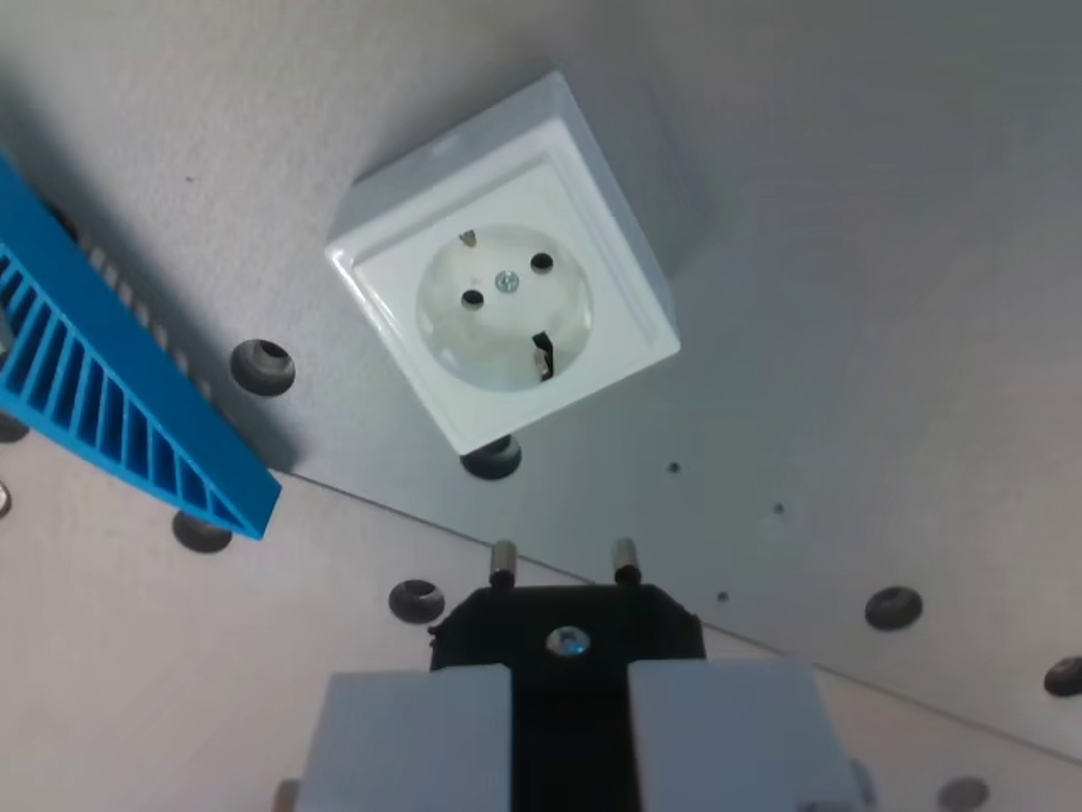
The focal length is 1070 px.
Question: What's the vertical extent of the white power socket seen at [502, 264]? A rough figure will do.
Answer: Approximately 53 mm.

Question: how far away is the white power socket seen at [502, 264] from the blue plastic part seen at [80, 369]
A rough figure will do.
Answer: Approximately 110 mm.

